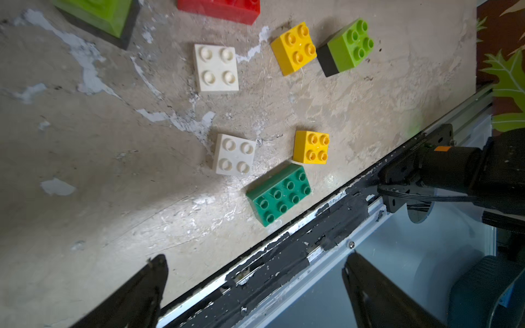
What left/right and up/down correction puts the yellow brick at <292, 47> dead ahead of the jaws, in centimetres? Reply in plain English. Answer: 3.0 centimeters right and 9.9 centimeters up, roughly.
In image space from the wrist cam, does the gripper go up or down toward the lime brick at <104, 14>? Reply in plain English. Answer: Should be up.
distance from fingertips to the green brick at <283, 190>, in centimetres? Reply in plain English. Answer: It's 9.8 centimeters.
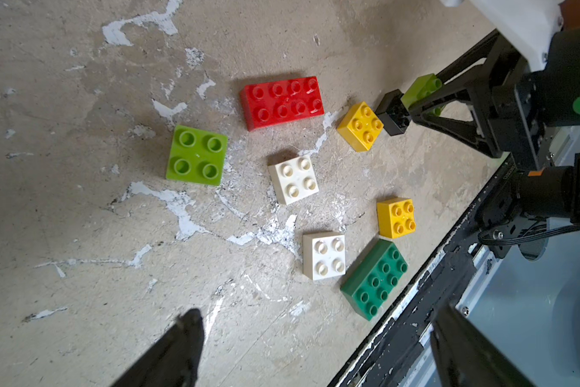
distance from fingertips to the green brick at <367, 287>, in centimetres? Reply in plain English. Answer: It's 18.4 centimeters.
